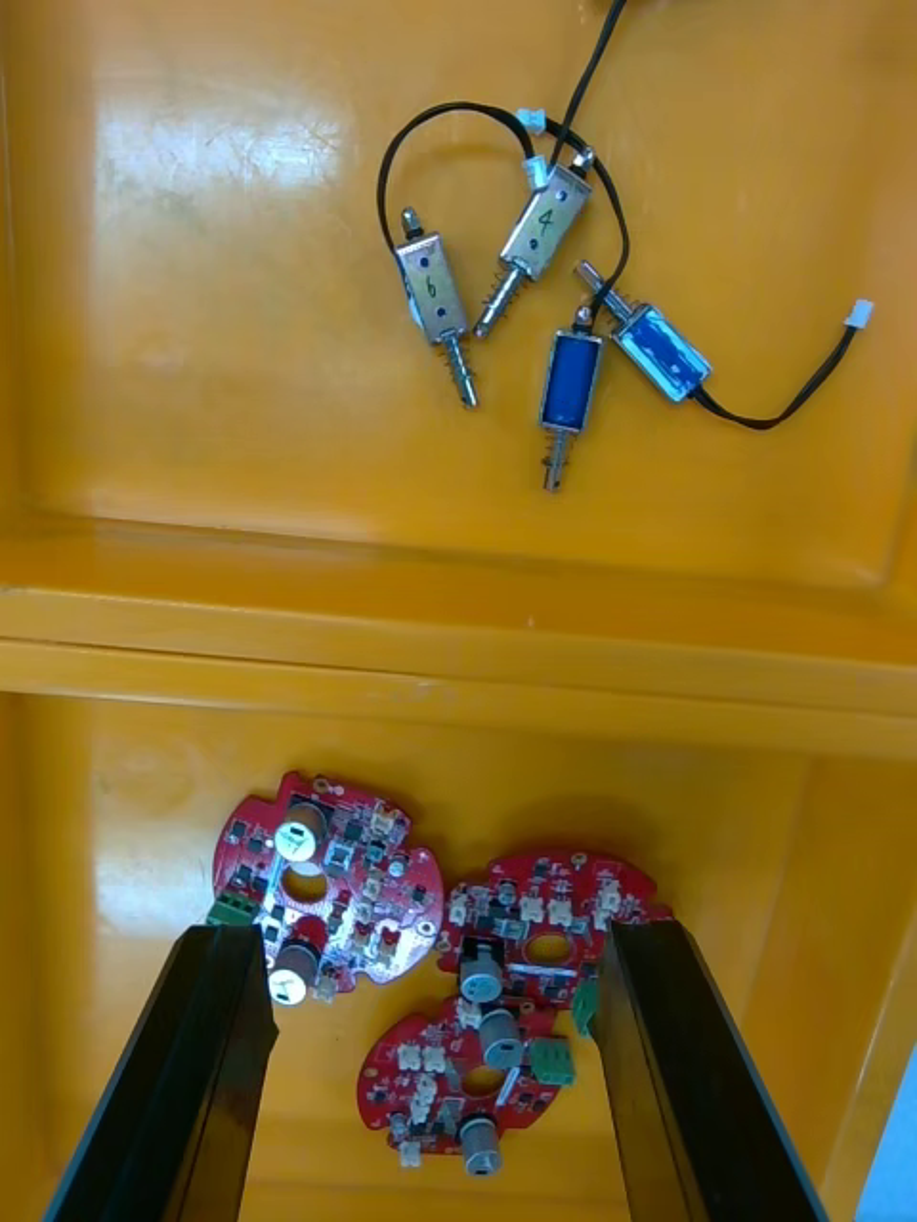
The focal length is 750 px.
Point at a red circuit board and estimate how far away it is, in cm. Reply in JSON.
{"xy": [381, 905], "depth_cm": 28.9}
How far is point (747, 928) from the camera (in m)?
0.307
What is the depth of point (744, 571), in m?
0.266
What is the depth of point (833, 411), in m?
0.250
